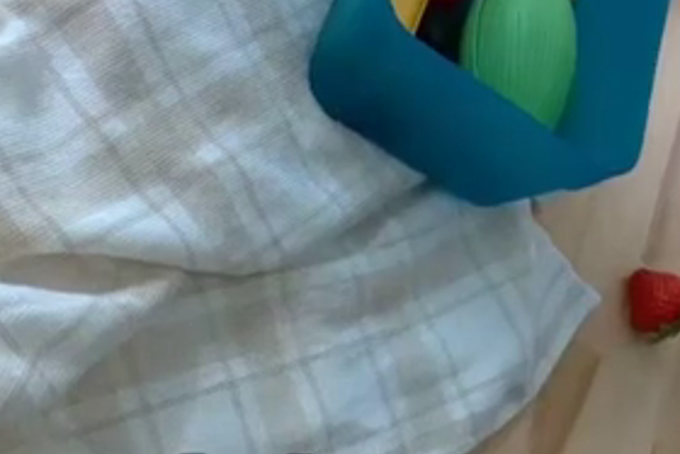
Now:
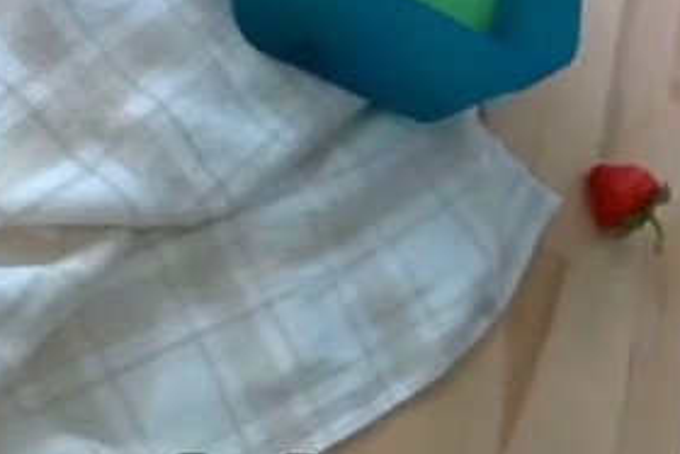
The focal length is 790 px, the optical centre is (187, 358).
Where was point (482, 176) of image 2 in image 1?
[527, 265]
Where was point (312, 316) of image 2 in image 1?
[345, 379]
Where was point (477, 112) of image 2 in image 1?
[530, 204]
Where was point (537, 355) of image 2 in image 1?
[560, 448]
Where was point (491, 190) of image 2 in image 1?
[534, 280]
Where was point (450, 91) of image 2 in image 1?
[508, 179]
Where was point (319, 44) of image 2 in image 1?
[389, 118]
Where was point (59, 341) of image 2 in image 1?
[100, 369]
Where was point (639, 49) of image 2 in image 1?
out of view
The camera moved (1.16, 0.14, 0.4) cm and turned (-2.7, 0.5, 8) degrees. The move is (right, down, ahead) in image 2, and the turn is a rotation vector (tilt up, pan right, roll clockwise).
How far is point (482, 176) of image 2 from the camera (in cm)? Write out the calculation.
Match in image 1: (527, 265)
Lens distortion: small
With the camera's turn undone = (527, 265) rotated by (2.7, -0.5, -8) degrees = (503, 181)
Parallax in x = 503 - 482 = 21 px
Pixels from centre = 503 - 187 = 316 px
Depth = (focal length * move right - pixels from centre * move ahead) / parallax = (790 * 1.16 - 316 * 0.4) / 21 = (916.4 - 126.4) / 21 = 790 / 21 = 37.6 cm
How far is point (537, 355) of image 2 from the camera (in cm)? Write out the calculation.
Match in image 1: (560, 448)
Lens distortion: small
With the camera's turn undone = (560, 448) rotated by (2.7, -0.5, -8) degrees = (557, 358)
Parallax in x = 557 - 537 = 20 px
Pixels from centre = 557 - 187 = 370 px
Depth = (focal length * move right - pixels from centre * move ahead) / parallax = (790 * 1.16 - 370 * 0.4) / 20 = (916.4 - 148) / 20 = 768.4 / 20 = 38.4 cm
